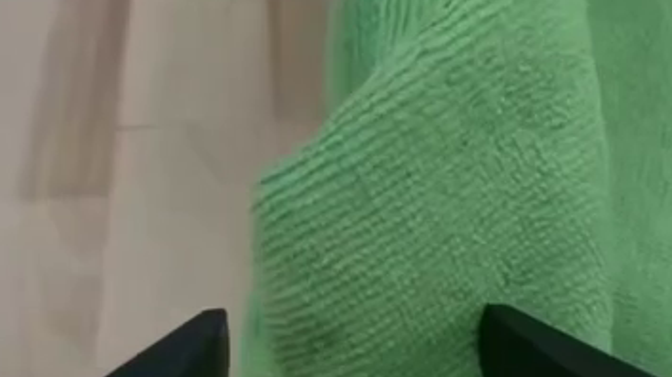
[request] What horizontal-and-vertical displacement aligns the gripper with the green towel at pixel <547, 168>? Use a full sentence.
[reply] Lining the jaws up with the green towel requires a translation of 3.3 cm to the right and 2.8 cm up.
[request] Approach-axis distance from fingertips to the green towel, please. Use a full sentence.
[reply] Only counting the approach direction, the green towel is forward of the fingertip plane by 0.8 cm.
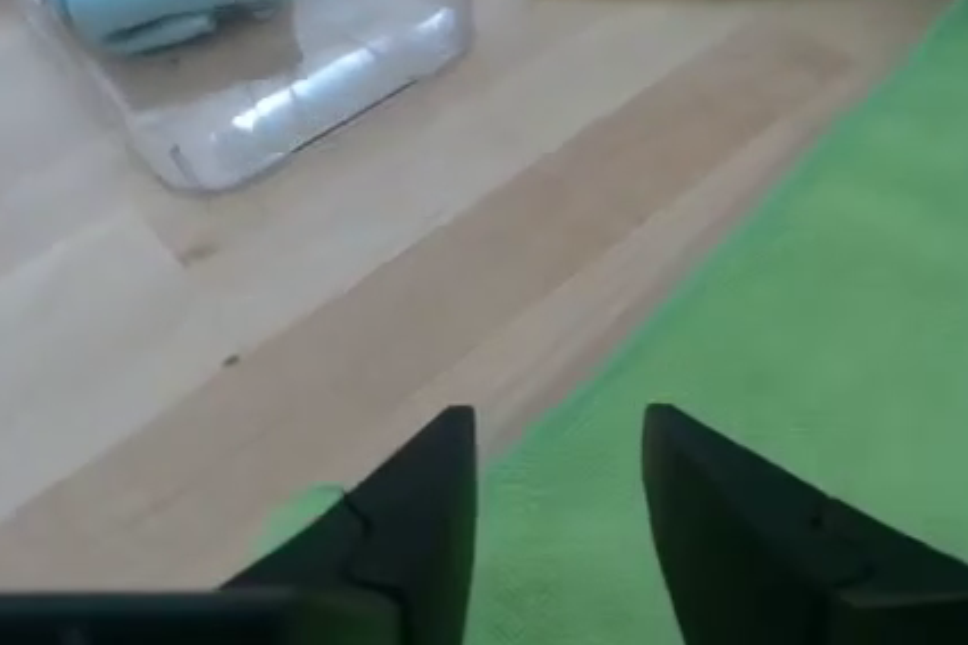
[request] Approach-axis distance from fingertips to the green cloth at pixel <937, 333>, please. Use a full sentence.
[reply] Only counting the approach direction, the green cloth at pixel <937, 333> is forward of the fingertip plane by 9.6 cm.
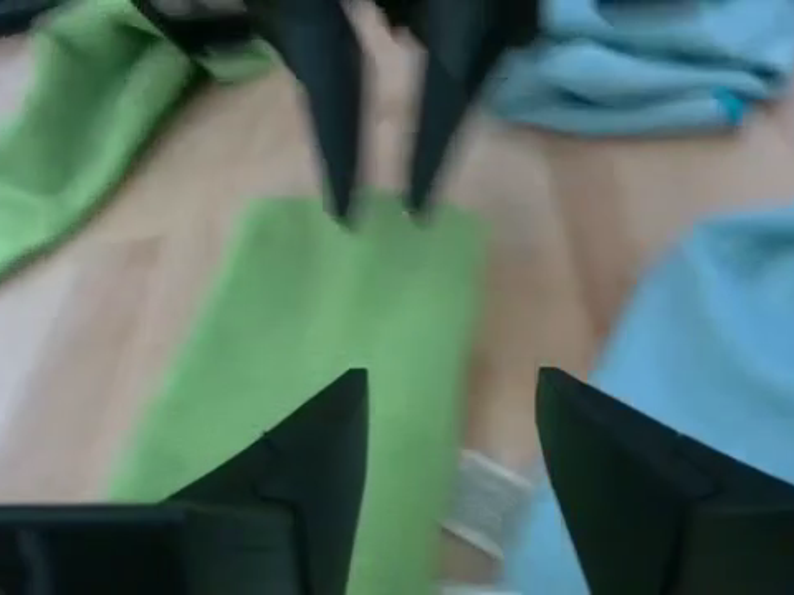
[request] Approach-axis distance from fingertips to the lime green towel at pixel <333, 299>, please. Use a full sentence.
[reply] Only counting the approach direction, the lime green towel at pixel <333, 299> is forward of the fingertip plane by 11.0 cm.
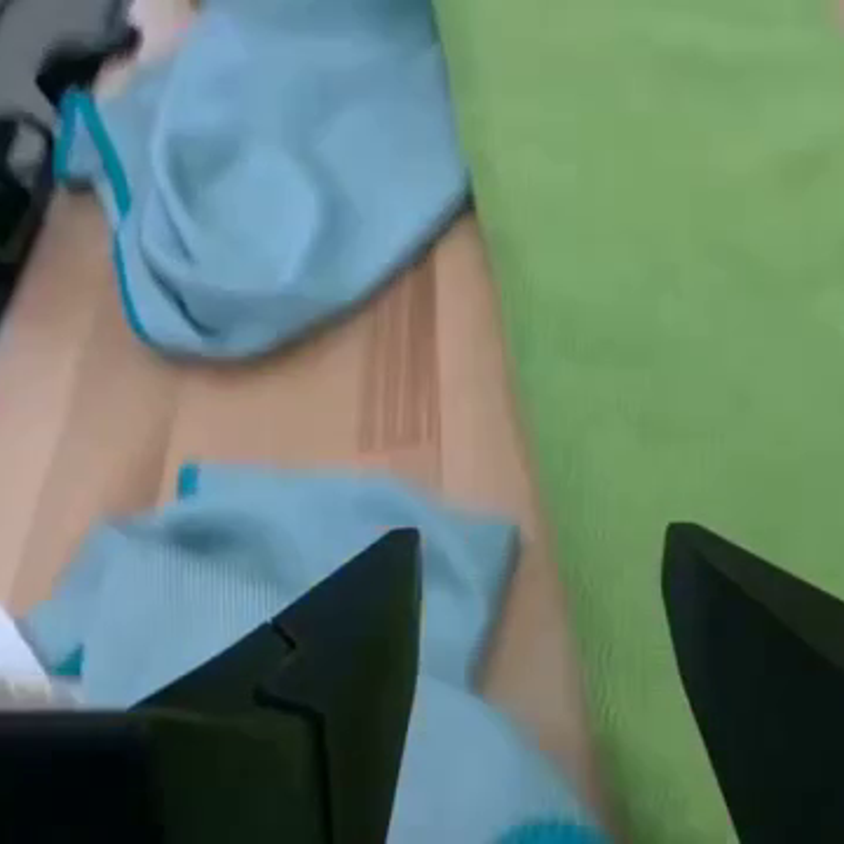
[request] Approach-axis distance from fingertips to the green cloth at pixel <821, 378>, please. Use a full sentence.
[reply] Only counting the approach direction, the green cloth is forward of the fingertip plane by 10.3 cm.
